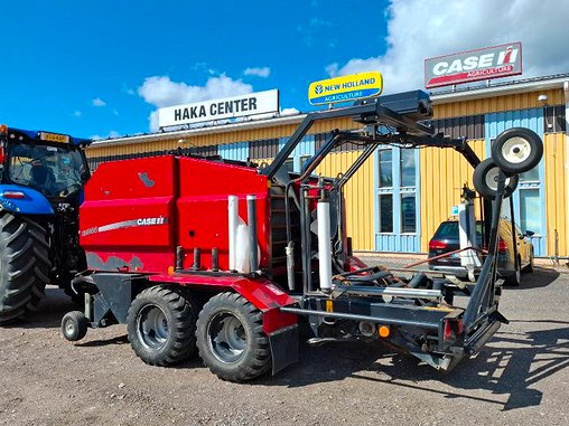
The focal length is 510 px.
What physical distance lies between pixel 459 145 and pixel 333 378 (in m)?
2.83

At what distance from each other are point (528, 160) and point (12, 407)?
4.95m

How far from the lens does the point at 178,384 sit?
4672mm

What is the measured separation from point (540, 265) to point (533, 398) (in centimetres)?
1067

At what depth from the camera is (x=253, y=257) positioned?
15.9 feet

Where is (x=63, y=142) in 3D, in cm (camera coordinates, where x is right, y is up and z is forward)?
(-347, 111, 789)

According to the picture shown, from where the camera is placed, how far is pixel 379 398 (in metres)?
4.30

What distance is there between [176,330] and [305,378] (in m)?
1.32

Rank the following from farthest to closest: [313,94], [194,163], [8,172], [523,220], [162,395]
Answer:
1. [313,94]
2. [523,220]
3. [8,172]
4. [194,163]
5. [162,395]

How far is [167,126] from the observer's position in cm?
2206

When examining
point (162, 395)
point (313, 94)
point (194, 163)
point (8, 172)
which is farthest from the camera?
point (313, 94)

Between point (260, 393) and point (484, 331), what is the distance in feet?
6.94

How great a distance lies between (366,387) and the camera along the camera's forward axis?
4.56m

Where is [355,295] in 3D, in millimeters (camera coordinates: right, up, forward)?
(663, -771, 4760)

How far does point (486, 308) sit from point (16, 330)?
5.84m

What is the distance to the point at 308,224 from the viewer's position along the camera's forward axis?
16.8ft

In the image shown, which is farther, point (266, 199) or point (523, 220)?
point (523, 220)

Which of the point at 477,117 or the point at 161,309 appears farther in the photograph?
the point at 477,117

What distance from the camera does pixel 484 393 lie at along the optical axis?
4.38 metres

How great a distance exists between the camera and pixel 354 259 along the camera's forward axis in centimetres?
663

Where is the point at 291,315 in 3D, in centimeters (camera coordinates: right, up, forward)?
(7, -96, 475)

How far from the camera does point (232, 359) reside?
4.73m

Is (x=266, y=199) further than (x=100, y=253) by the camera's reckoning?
No
